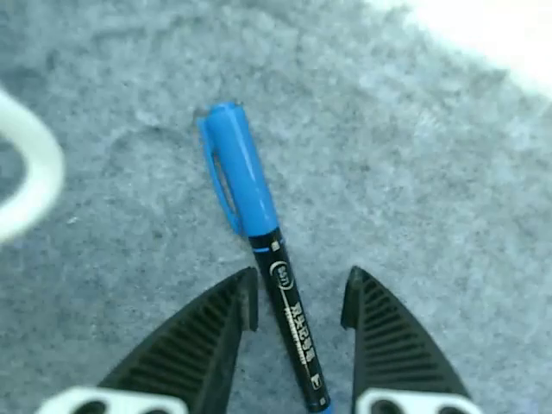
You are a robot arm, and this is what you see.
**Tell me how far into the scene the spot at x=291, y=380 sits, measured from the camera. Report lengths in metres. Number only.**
0.154

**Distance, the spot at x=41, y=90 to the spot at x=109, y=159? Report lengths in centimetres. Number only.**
2.8

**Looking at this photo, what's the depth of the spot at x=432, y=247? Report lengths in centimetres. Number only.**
13.3

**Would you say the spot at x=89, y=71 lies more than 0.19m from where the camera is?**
No.

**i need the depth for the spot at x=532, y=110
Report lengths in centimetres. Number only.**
11.7

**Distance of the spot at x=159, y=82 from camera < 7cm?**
No.

